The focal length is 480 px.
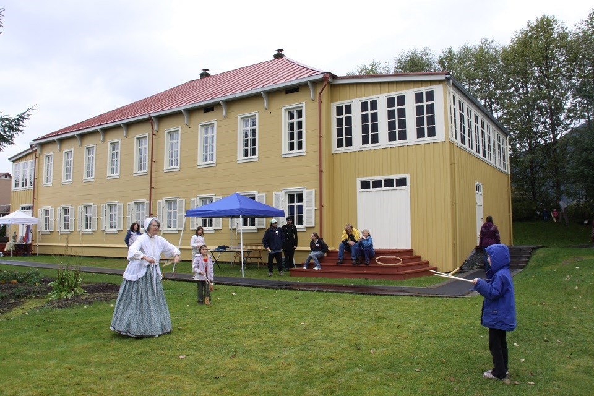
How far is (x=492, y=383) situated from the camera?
4.80 m

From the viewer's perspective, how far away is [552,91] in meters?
31.5

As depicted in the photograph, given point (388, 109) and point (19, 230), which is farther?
point (19, 230)

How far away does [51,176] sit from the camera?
87.3 ft

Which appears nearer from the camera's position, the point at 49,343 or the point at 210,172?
the point at 49,343

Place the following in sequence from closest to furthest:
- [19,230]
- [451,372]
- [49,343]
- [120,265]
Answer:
[451,372], [49,343], [120,265], [19,230]

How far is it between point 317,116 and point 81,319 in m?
10.9

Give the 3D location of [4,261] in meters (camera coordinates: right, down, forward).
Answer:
(-13.31, 2.89, 22.06)

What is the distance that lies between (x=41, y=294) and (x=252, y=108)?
1074cm

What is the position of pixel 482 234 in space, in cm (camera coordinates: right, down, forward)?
(546, 107, 1428)

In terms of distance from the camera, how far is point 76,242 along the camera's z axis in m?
24.7

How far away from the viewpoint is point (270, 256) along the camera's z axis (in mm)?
14820

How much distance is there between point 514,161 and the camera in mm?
33219

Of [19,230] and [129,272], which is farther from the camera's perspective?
[19,230]

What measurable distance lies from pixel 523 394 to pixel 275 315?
445cm

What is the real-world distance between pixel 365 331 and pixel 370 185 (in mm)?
9662

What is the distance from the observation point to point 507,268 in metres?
5.09

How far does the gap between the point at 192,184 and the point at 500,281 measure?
54.9ft

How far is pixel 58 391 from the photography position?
475 centimetres

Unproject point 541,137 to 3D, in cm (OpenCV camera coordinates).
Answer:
(1641, -409, 3250)

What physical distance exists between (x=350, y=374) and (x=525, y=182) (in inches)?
1288

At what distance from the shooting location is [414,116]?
15453mm

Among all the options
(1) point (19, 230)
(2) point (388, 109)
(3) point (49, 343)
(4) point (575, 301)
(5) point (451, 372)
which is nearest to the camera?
(5) point (451, 372)
